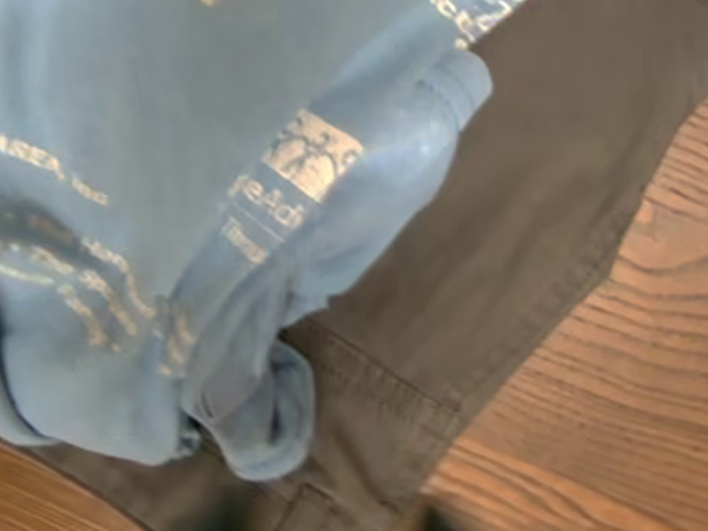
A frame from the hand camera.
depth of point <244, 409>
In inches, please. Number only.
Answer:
7.6
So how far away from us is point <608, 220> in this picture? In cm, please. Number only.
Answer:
20.7
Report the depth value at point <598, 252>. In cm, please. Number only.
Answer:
20.9
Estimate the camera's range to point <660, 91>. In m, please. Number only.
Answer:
0.201
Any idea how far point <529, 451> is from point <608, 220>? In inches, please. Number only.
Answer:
4.9
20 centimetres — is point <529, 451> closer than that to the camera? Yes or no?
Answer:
no
